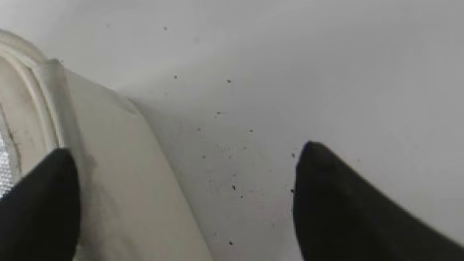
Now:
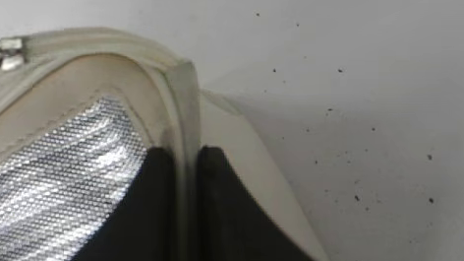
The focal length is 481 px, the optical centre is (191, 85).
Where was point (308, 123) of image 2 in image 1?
[199, 123]
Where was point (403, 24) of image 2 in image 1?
[280, 46]
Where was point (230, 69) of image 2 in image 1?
[138, 73]
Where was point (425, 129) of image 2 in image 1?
[290, 132]
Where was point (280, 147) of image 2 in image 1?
[175, 143]
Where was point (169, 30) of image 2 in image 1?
[87, 35]
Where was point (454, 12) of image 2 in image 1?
[319, 40]
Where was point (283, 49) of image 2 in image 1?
[184, 60]
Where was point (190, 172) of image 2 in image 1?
on the gripper
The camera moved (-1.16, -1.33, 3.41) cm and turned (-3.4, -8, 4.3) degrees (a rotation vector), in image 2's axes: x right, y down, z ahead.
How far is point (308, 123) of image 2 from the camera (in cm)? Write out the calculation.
Same point in image 1: (199, 123)
Lens distortion: small
With the camera's turn undone = (199, 123) rotated by (3.4, 8, -4.3) degrees = (268, 91)
Parallax in x = 268 - 308 = -40 px
Pixels from centre = 268 - 191 = 77 px
Depth = (focal length * move right - pixels from centre * move ahead) / parallax = (481 * (-1.16) - 77 * 3.41) / (-40) = (-557.96 - 262.57) / (-40) = -820.53 / (-40) = 20.5 cm
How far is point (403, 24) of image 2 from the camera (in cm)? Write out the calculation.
Same point in image 1: (280, 46)
Lens distortion: small
With the camera's turn undone = (280, 46) rotated by (3.4, 8, -4.3) degrees = (348, 6)
Parallax in x = 348 - 403 = -55 px
Pixels from centre = 348 - 191 = 157 px
Depth = (focal length * move right - pixels from centre * move ahead) / parallax = (481 * (-1.16) - 157 * 3.41) / (-55) = (-557.96 - 535.37) / (-55) = -1093.33 / (-55) = 19.9 cm
